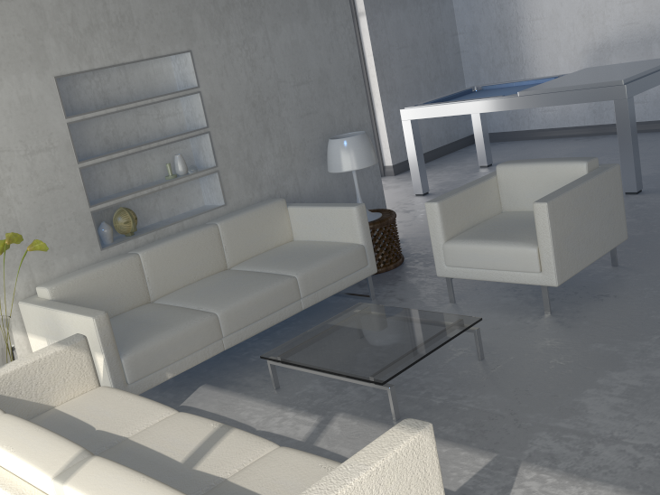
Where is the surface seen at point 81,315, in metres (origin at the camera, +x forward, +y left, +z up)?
(3.62, 1.14, -0.31)

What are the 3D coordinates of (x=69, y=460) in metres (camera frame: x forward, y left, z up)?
(2.07, 0.68, -0.56)

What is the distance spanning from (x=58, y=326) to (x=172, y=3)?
2.09 meters

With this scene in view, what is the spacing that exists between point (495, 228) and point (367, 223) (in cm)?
77

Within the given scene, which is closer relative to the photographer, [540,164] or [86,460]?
[86,460]

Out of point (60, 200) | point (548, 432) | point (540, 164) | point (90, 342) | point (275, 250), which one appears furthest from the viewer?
point (275, 250)

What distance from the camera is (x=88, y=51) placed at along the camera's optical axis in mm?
4359

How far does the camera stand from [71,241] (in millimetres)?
4335

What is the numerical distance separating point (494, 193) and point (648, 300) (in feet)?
3.63

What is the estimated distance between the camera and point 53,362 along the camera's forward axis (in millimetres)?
3201

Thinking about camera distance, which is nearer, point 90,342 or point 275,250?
point 90,342

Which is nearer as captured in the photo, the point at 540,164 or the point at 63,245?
the point at 63,245

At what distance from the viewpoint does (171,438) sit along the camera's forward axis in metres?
2.71

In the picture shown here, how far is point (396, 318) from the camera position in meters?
3.97

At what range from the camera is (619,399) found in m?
3.19

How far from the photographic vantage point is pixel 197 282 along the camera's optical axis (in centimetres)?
462

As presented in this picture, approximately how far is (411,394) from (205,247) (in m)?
1.69

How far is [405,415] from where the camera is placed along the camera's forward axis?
11.1 feet

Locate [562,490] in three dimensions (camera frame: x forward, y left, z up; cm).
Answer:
(268, -76, -80)

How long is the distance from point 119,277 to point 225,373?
78 cm

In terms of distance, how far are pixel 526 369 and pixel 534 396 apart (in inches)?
10.4

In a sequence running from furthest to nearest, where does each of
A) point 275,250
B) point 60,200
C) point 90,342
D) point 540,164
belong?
point 275,250, point 540,164, point 60,200, point 90,342

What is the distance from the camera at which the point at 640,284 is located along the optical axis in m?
4.33
